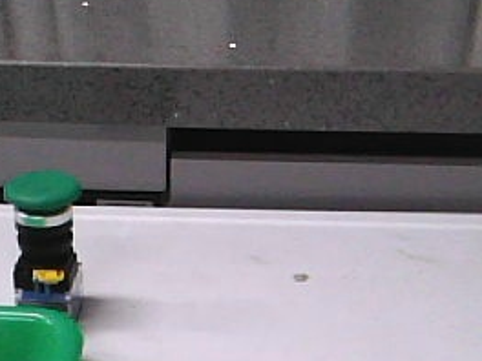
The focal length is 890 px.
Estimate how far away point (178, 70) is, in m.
0.55
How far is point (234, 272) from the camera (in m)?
0.52
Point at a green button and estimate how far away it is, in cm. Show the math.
Pixel: (39, 190)
Edges: (4, 191), (79, 191)
Apparent size = 79 - 4 = 75 px
Real size ~ 3.6 cm
Depth = focal length * real size / apparent size = 890 * 3.6 / 75 = 42.7 cm
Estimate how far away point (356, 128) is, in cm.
55.9
